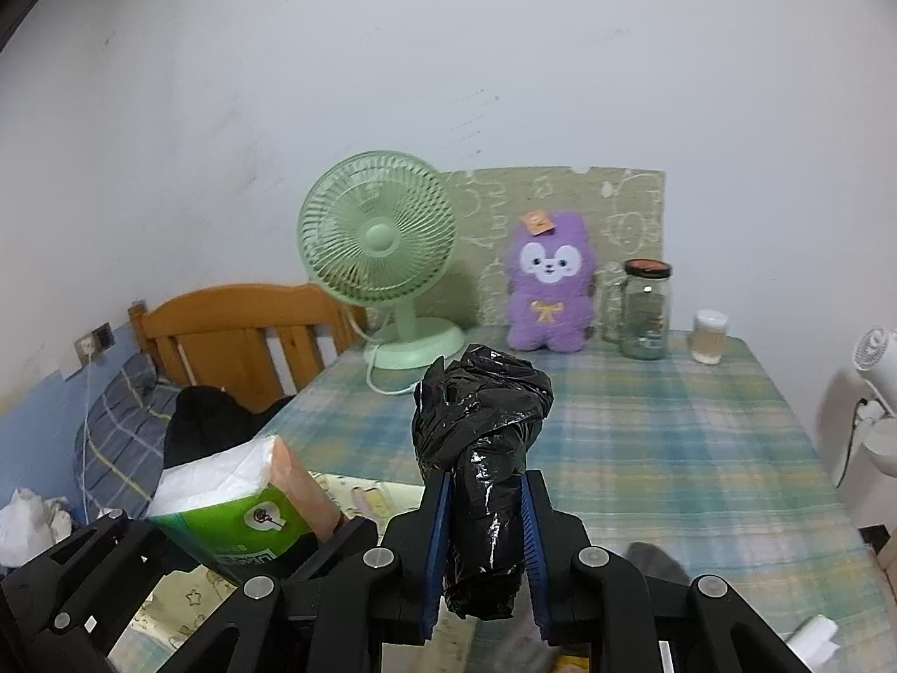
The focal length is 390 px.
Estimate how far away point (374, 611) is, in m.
0.067
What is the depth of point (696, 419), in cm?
42.1
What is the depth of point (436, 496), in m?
0.105
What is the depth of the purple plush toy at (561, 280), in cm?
60.0
